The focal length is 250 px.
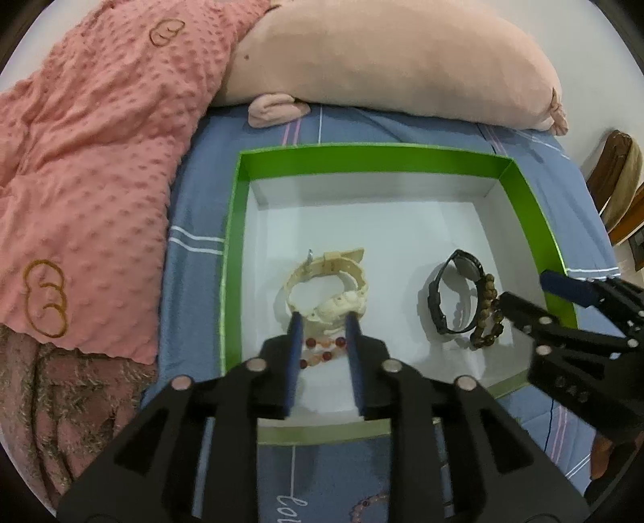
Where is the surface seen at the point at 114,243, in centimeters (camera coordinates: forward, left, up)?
(15.0, 17.1, 1.1)

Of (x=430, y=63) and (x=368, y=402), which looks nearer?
(x=368, y=402)

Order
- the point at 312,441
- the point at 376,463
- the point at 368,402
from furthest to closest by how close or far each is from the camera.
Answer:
the point at 376,463, the point at 312,441, the point at 368,402

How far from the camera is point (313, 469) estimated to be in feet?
0.483

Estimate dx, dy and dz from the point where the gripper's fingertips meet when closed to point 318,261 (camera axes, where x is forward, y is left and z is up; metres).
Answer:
(0.066, 0.003, 0.031)

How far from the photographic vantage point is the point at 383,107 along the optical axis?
300mm

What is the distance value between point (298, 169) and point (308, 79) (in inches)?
6.76

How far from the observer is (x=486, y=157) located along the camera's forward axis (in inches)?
7.60

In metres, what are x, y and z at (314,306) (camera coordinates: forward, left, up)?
(0.205, 0.007, -0.042)

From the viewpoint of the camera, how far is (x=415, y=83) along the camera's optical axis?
25.0 centimetres

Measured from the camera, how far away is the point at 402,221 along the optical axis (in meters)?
0.239

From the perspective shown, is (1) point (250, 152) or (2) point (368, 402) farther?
(1) point (250, 152)

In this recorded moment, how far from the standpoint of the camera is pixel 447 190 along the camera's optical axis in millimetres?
239

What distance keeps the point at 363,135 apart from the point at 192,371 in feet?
1.088

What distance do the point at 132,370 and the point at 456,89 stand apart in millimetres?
494

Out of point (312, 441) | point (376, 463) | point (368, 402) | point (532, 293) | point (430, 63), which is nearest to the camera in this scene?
point (368, 402)

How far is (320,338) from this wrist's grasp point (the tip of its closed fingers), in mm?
48

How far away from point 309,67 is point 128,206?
0.271 metres

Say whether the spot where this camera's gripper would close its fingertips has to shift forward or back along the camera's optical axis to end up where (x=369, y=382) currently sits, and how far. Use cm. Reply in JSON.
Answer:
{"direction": "back", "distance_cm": 5.7}

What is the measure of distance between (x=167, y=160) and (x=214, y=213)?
0.091 meters

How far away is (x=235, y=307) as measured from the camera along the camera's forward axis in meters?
0.153

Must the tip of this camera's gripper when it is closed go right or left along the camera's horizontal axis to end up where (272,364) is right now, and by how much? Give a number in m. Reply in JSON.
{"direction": "left", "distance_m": 0.018}

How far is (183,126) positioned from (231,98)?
0.328ft

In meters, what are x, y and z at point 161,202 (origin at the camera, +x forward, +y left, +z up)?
(0.213, 0.166, 0.056)

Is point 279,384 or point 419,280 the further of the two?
point 419,280

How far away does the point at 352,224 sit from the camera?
0.237 m

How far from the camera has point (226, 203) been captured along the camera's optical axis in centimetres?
25.0
